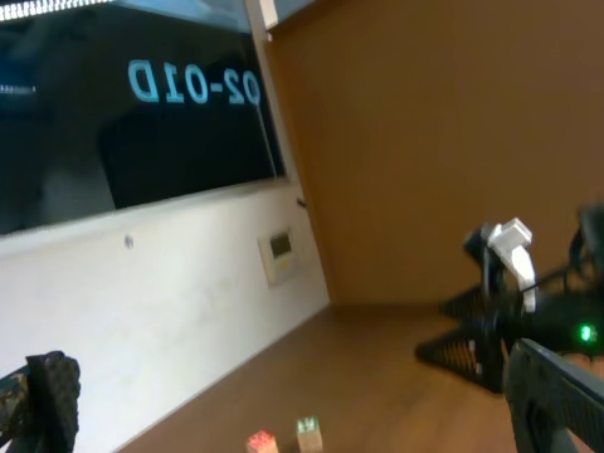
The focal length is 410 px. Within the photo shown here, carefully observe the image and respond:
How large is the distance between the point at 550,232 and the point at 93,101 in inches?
36.78

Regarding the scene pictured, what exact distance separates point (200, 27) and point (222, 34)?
0.070 m

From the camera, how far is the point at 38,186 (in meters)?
0.632

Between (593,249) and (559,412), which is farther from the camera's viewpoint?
(593,249)

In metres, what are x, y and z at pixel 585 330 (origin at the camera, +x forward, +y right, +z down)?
(0.348, 0.234, 0.086)

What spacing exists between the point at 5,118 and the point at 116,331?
15.33 inches

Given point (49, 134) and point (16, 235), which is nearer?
point (16, 235)

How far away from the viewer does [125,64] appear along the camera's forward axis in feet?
2.617

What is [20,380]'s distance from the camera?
3.02 inches

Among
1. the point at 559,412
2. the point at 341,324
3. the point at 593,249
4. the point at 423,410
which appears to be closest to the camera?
the point at 559,412

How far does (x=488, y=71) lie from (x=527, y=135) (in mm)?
152

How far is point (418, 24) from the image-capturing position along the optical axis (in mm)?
899

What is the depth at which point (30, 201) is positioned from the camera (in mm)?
620

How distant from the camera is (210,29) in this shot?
1.017 meters

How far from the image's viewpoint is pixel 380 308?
3.559 ft

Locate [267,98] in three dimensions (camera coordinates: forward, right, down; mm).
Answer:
(1156, -100, -362)

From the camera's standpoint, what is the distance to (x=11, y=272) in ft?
1.913

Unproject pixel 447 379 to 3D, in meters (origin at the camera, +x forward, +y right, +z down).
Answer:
(0.666, 0.232, 0.245)

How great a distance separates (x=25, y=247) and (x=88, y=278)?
110mm

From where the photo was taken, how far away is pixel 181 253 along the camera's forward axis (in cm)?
83.6

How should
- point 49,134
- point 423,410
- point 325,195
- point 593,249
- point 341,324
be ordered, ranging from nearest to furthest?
1. point 593,249
2. point 423,410
3. point 49,134
4. point 341,324
5. point 325,195

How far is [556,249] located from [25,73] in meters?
1.043

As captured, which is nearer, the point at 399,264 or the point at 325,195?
the point at 399,264
